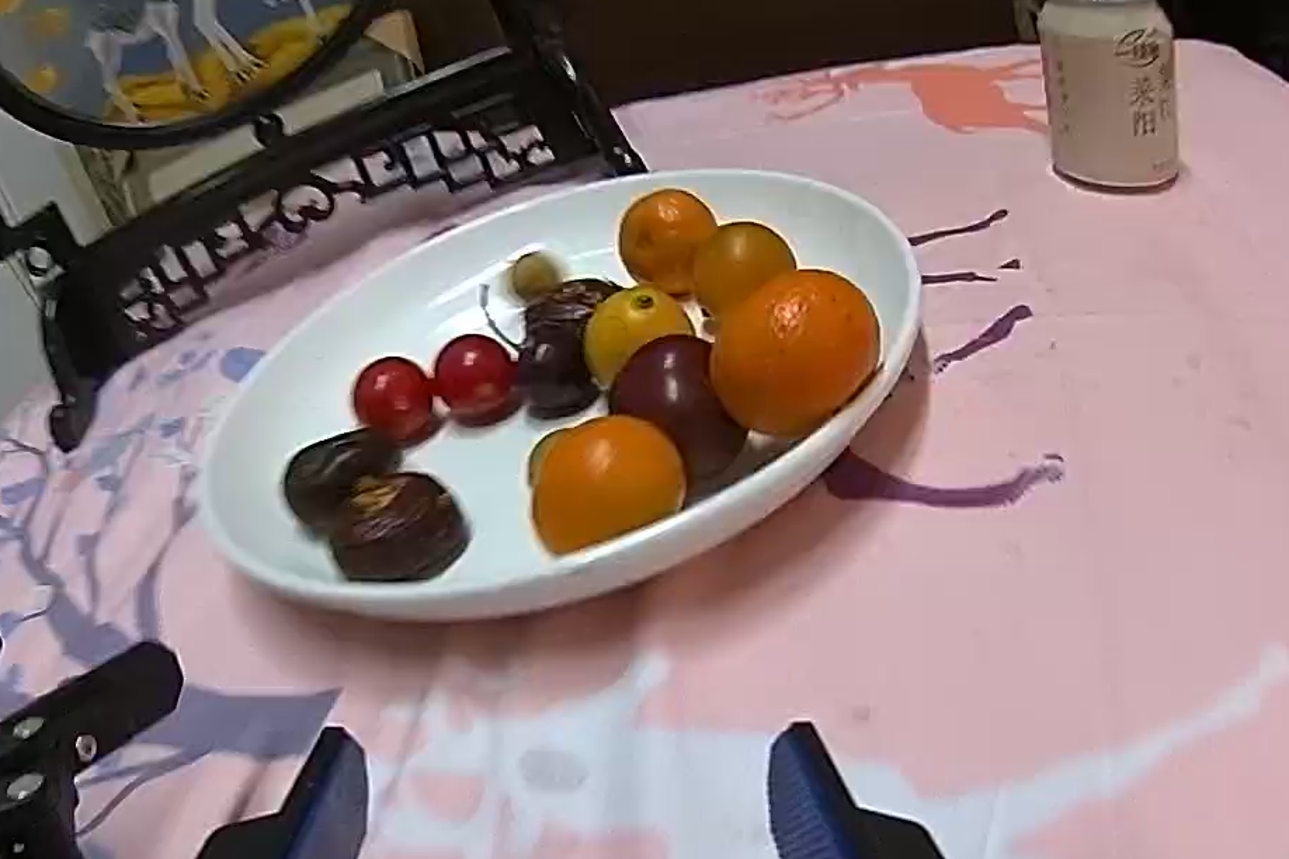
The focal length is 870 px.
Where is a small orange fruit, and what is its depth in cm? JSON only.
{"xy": [799, 345], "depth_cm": 19.6}
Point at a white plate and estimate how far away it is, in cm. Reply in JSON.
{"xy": [417, 302], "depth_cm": 37.8}
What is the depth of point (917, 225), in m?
0.330
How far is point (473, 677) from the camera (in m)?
0.223
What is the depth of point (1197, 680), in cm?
15.0
